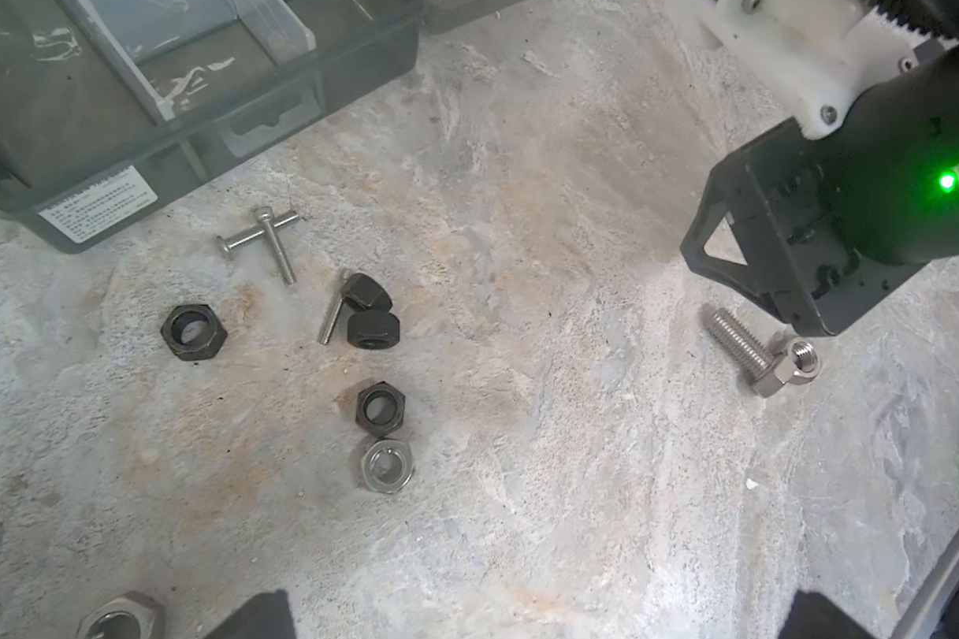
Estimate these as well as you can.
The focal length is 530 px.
On a slide of this picture viewed from its printed side, which way from the thin screw seen at (x=288, y=217) is the silver nut seen at (x=120, y=631), right or left?

left

From the camera's view, if a tape measure were pulled out from the thin screw seen at (x=288, y=217) to reach the gripper, which way would it extend, right or left?

right

